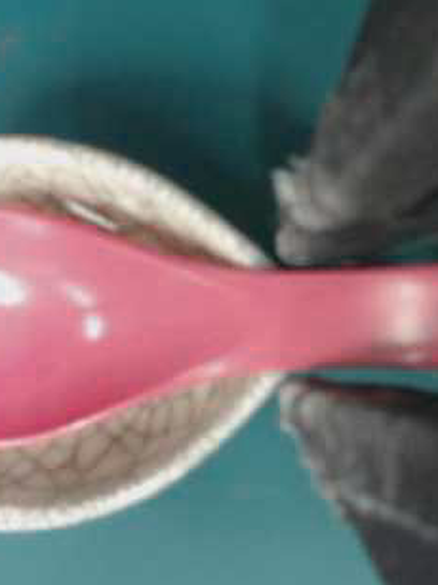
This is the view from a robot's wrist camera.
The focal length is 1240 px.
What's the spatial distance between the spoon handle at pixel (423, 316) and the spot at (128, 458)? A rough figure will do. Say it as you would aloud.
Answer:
six centimetres
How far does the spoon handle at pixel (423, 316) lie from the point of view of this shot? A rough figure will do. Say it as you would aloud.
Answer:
seventeen centimetres
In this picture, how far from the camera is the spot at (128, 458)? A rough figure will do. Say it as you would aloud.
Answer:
twenty centimetres
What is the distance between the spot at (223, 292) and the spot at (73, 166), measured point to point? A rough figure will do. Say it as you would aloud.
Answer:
three centimetres
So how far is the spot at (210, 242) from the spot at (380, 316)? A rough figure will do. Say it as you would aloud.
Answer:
three centimetres
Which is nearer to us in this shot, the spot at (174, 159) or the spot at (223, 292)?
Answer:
the spot at (223, 292)
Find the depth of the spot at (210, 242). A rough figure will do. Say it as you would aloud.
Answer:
nineteen centimetres
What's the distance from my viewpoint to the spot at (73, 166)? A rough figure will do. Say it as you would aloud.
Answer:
twenty centimetres
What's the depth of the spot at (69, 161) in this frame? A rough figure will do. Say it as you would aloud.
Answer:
twenty centimetres
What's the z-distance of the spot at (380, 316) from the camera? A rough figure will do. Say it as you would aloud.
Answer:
seventeen centimetres
